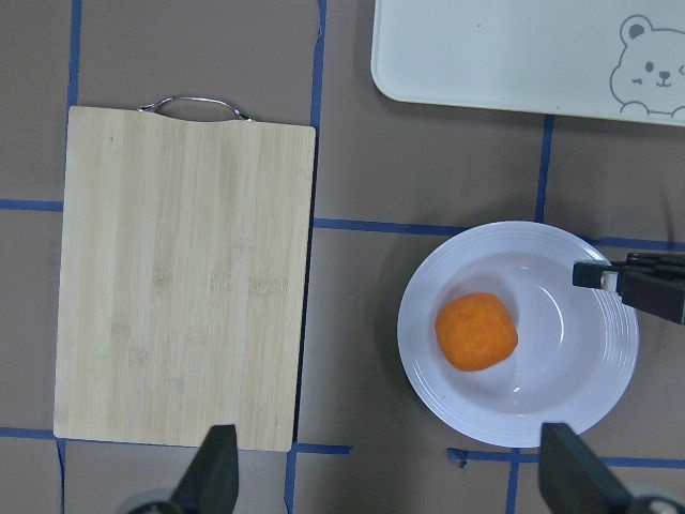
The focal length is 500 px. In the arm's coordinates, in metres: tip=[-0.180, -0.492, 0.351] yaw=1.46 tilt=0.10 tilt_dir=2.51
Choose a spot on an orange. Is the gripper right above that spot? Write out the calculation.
Orange: pixel (476, 334)
Spot straight below the gripper: (343, 306)
Gap right in the picture ~ 0.123 m
Gap up in the picture ~ -0.024 m
Picture right, in the arm's axes = (cos(yaw), sin(yaw)) = (cos(1.46), sin(1.46)) = (0.111, 0.994)
Picture up, in the arm's axes = (-sin(yaw), cos(yaw)) = (-0.994, 0.111)
Move = gap right * picture right + gap up * picture up = 0.123 * (0.111, 0.994) + (-0.024) * (-0.994, 0.111) = (0.038, 0.120) m
Goal = tip + move = (-0.180, -0.492) + (0.038, 0.120) = (-0.142, -0.372) m
Length of the move = sqrt(0.038**2 + 0.120**2) = 0.126 m
Lined up (within 0.02 m)? 0.126 >= 0.02, so no
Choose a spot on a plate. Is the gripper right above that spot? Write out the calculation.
Plate: pixel (567, 374)
Spot straight below the gripper: (343, 306)
Gap right in the picture ~ 0.232 m
Gap up in the picture ~ -0.076 m
Picture right, in the arm's axes = (cos(yaw), sin(yaw)) = (cos(1.46), sin(1.46)) = (0.111, 0.994)
Picture up, in the arm's axes = (-sin(yaw), cos(yaw)) = (-0.994, 0.111)
Move = gap right * picture right + gap up * picture up = 0.232 * (0.111, 0.994) + (-0.076) * (-0.994, 0.111) = (0.101, 0.222) m
Goal = tip + move = (-0.180, -0.492) + (0.101, 0.222) = (-0.079, -0.270) m
Length of the move = sqrt(0.101**2 + 0.222**2) = 0.244 m
Lined up (within 0.02 m)? 0.244 >= 0.02, so no
